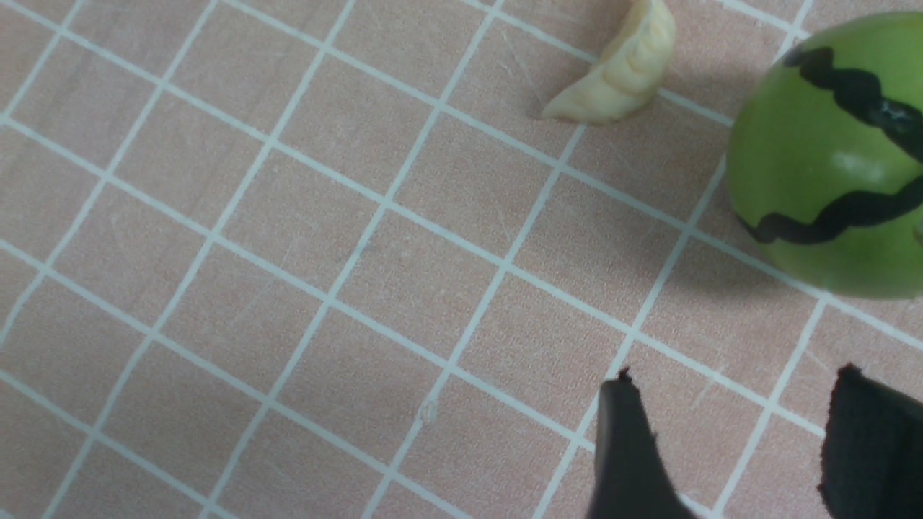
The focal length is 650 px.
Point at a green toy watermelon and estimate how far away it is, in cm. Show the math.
Pixel: (825, 150)
Endpoints: (824, 30), (824, 289)
Size in the image = 289 - 30 = 259 px
Real size: about 6.7 cm
Depth = focal length * real size / size in the image = 650 * 6.7 / 259 = 16.8 cm
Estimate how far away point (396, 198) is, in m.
0.230
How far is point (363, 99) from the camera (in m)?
0.237
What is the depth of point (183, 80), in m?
0.243
